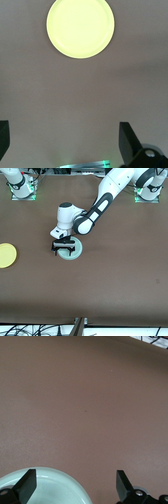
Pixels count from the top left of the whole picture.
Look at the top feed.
Operator: In this image, is the yellow plate at pixel (79, 24) narrower than 400 millimetres? True or false?
Robot: true
Operator: In this picture, how far from the camera is the yellow plate at pixel (79, 24)?
Robot: approximately 520 millimetres
